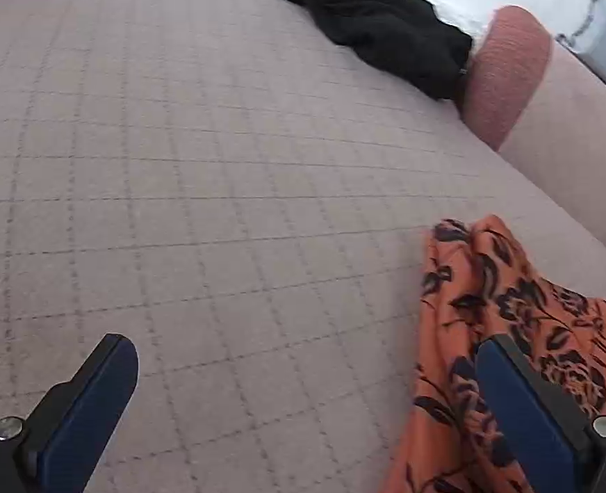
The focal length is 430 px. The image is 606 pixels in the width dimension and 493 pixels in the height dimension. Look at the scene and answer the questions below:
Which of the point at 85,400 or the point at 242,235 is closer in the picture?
the point at 85,400

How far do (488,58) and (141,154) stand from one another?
1.867ft

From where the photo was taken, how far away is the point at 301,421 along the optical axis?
0.633 feet

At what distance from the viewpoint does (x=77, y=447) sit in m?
0.071

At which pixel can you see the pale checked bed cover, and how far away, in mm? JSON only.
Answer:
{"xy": [98, 170], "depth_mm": 230}

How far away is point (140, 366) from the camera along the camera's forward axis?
17.4 cm

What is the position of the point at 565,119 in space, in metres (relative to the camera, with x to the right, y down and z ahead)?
(0.420, -0.195, 0.566)

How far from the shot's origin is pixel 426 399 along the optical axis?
21.3 cm

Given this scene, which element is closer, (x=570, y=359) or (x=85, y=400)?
(x=85, y=400)

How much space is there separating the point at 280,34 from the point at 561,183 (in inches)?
19.62

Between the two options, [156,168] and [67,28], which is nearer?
[156,168]

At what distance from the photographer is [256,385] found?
0.195 meters

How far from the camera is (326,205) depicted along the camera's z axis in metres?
0.307

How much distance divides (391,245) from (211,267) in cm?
14.5

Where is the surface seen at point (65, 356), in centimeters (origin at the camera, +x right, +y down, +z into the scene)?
(-10.1, 4.8, 15.9)

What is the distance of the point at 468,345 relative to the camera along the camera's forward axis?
237 millimetres

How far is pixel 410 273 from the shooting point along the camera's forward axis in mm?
303
